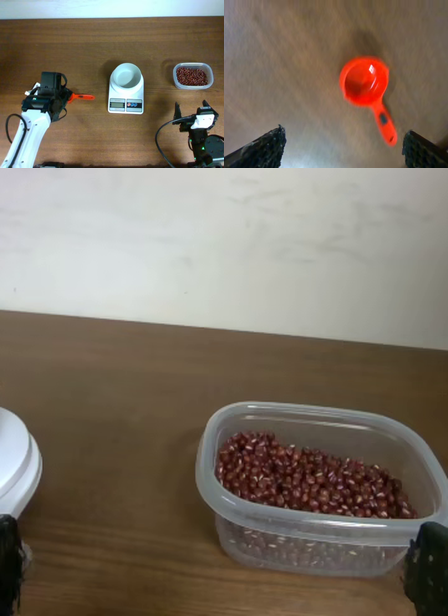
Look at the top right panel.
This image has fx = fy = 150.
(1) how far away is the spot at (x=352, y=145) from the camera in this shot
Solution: 8.6 inches
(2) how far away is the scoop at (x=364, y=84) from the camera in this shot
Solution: 7.9 inches
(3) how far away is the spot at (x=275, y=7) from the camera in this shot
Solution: 6.8 inches
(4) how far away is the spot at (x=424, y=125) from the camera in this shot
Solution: 9.3 inches
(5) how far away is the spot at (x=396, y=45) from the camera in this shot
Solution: 8.1 inches
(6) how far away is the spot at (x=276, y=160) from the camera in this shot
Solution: 3.4 inches
